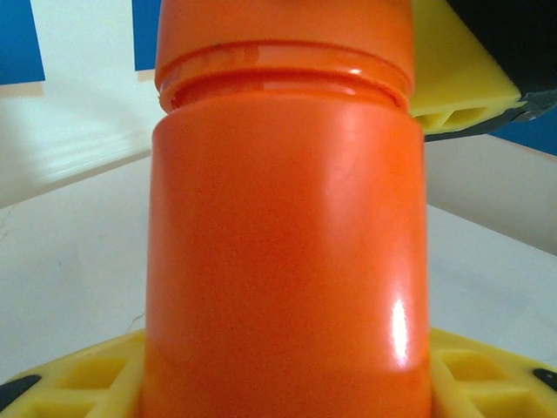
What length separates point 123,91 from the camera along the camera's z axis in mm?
482

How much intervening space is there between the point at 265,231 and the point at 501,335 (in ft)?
1.338

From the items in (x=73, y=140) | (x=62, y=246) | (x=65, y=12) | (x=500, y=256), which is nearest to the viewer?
(x=62, y=246)

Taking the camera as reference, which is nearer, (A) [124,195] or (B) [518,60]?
(B) [518,60]

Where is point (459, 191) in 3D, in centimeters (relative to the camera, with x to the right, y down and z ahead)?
(31.5, -3.0, 59.6)

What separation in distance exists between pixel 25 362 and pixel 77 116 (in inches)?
12.15

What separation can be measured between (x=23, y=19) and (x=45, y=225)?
214 millimetres

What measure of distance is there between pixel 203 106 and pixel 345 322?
0.039 meters

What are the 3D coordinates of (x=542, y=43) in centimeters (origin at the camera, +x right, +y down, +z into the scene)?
(7.1, -4.5, 9.2)

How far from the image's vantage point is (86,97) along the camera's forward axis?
1.439 ft

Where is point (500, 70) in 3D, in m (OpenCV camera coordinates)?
(0.061, -0.038, 0.093)

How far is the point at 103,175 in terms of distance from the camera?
0.477m

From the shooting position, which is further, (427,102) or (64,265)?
(64,265)

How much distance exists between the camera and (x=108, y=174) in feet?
1.571

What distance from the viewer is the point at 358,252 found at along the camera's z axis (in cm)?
5.1

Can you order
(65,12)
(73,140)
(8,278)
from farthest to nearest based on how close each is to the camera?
(73,140) > (65,12) > (8,278)

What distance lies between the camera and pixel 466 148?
56.6 centimetres

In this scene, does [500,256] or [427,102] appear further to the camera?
[500,256]

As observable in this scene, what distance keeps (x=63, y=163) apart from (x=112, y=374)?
1.528ft

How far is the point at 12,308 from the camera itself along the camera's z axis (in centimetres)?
28.5

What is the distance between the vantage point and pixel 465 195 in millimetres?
593

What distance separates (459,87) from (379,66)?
5.0 cm

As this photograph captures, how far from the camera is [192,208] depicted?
53mm
